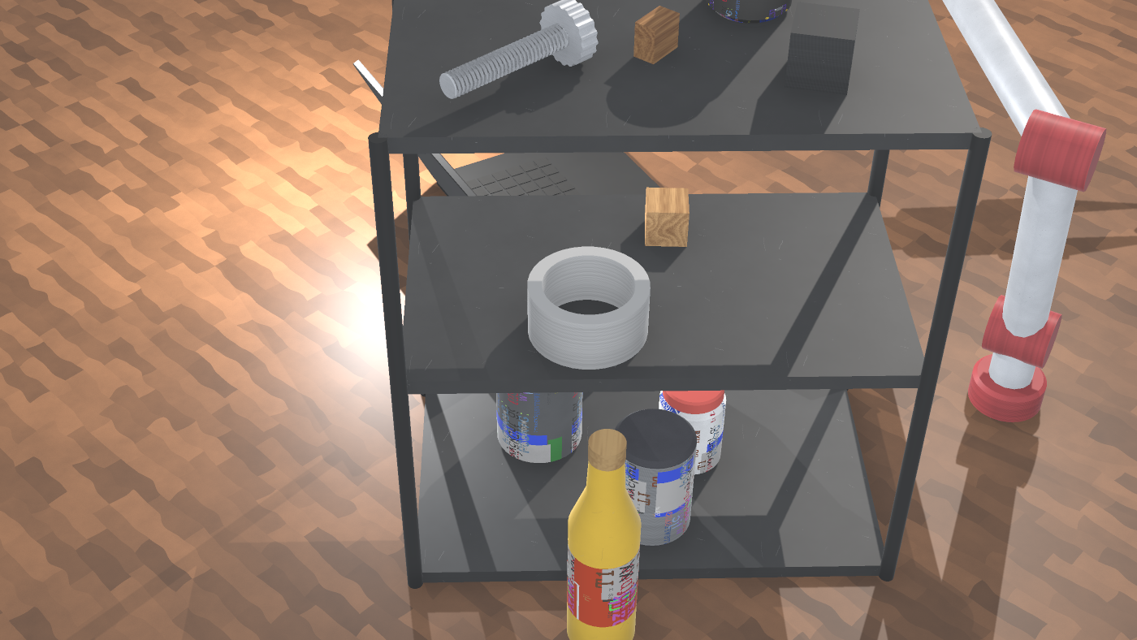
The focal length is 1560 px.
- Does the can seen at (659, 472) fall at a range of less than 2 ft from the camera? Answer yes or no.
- no
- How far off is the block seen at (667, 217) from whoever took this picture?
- 4.5 ft
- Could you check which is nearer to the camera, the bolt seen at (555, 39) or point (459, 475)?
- the bolt seen at (555, 39)
